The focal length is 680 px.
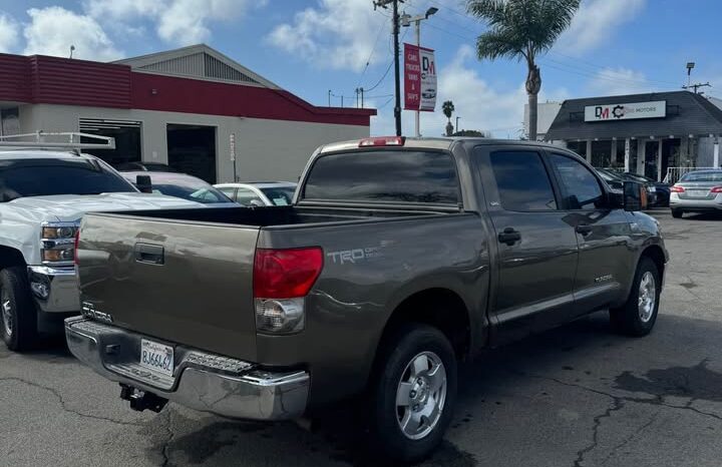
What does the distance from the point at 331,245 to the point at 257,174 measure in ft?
81.4

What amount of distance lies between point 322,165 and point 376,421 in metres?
2.50

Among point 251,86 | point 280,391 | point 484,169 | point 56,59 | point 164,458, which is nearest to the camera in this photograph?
point 280,391

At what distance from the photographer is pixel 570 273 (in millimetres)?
5297

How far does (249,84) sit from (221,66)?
254 centimetres

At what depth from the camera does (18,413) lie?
183 inches

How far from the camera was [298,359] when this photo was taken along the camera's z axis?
3.24m

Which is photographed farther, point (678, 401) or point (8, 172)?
point (8, 172)

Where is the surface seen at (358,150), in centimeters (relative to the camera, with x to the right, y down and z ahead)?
(-2, -64, 525)

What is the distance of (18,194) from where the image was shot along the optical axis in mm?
6805

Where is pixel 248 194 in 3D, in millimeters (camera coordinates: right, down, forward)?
(-1993, -682, 11930)

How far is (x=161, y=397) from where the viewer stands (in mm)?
3641

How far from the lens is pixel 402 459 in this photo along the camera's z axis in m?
3.77

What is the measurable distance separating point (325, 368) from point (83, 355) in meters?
1.67

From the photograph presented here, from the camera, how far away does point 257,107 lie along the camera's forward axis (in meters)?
27.2

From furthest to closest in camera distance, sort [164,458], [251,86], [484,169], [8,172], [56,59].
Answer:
[251,86] > [56,59] > [8,172] > [484,169] > [164,458]

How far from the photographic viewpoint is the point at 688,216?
2045cm

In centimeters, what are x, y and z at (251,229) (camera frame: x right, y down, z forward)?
(-53, -2, 325)

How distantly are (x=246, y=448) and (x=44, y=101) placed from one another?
19810 millimetres

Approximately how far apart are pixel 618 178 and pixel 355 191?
59.1ft

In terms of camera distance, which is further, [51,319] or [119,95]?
[119,95]

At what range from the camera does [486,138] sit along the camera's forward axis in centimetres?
491

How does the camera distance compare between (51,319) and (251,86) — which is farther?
(251,86)
